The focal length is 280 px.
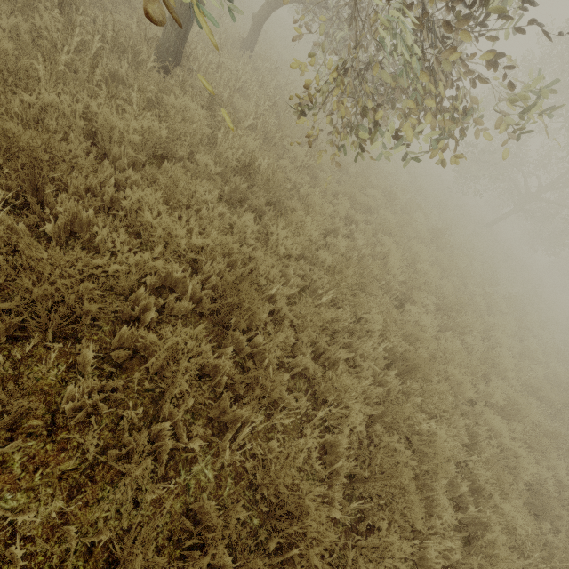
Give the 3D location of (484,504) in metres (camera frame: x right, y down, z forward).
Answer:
(2.67, 2.95, 3.81)

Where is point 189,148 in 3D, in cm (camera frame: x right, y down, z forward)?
(-160, -231, 481)

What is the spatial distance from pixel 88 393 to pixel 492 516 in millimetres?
4925

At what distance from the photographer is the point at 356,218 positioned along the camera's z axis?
23.5 ft

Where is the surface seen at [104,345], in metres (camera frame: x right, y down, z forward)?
(-1.62, 0.55, 2.56)

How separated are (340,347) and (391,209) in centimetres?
664

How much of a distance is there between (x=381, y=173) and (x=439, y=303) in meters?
5.85

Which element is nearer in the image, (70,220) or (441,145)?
(70,220)

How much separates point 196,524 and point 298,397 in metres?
1.56

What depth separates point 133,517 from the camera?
2.07 m

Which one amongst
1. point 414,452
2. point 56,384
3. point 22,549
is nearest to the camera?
point 22,549

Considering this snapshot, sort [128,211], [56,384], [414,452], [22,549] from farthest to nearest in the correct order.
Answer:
1. [414,452]
2. [128,211]
3. [56,384]
4. [22,549]

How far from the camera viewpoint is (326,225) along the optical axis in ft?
19.1

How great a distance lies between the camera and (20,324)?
86.6 inches

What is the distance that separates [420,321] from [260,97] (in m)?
7.28

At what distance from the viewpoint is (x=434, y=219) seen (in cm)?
1162

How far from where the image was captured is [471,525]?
3.66 meters

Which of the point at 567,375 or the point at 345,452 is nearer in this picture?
the point at 345,452

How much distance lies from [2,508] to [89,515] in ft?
1.62

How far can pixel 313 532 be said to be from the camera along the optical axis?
2.17m

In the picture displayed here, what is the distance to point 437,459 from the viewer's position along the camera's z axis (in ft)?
12.4

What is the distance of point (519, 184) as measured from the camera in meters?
24.7

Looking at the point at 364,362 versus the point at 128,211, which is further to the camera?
the point at 364,362
